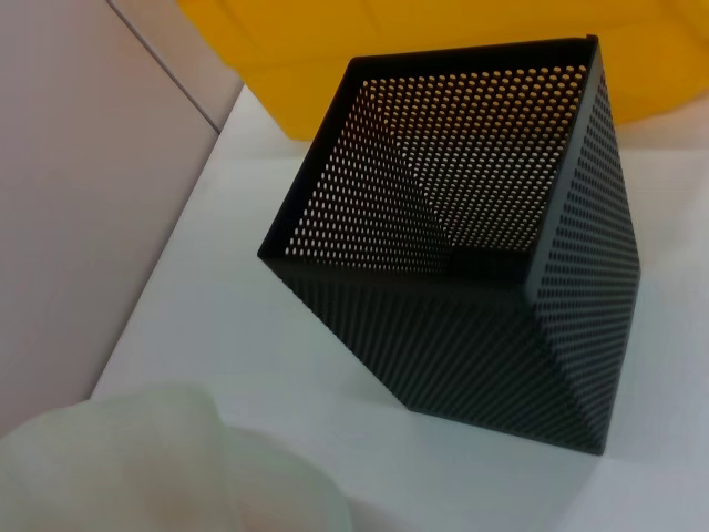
distance from camera to the spot at pixel (288, 325), in inches? Round it. Write numbers in words.
Twelve inches
How far off is the spot at pixel (566, 227) from whoever took this picture, in inches? Round it. Write numbers in words.
Six inches
How far does the spot at pixel (91, 423) lie from the point of view of this shot, in inches? Round it. Write numbers in words.
Ten inches
The spot at pixel (648, 339) — depth, in inches? Round it. Write numbers in words.
Nine inches
what is distance between the spot at pixel (648, 339) and the spot at pixel (288, 325)
Answer in inches. Round it. Write numbers in words.
Six inches
which is deeper the spot at pixel (214, 384) or the spot at pixel (207, 397)
The spot at pixel (214, 384)
